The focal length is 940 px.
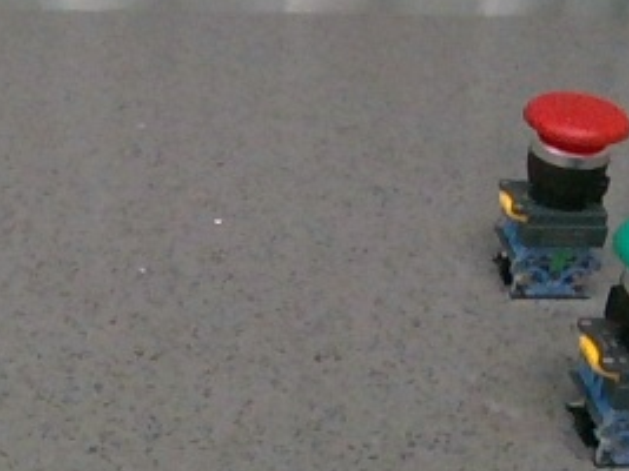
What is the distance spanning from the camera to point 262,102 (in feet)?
1.768

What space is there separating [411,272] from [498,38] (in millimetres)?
306

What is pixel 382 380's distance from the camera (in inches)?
13.35

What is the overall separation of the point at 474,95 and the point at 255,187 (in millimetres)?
178

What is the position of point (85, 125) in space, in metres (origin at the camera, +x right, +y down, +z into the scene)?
(-0.123, -0.059, 0.497)

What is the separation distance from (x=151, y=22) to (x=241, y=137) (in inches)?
7.68

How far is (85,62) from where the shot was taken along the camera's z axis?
0.580 meters

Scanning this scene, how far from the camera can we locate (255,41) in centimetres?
62.5

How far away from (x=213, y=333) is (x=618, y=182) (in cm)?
23.3

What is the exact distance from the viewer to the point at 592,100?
37.1 centimetres

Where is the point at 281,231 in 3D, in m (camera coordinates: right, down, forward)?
(-0.015, -0.002, 0.418)

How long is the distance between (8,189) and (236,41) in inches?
9.36

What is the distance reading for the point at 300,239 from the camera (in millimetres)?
415

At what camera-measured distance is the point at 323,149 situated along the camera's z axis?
0.492 meters

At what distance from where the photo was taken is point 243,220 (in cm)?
42.6

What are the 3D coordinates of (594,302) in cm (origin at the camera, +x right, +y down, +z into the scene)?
(11.0, 2.6, 39.0)

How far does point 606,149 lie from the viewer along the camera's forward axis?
0.360 m

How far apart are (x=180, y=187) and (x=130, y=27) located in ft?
0.780
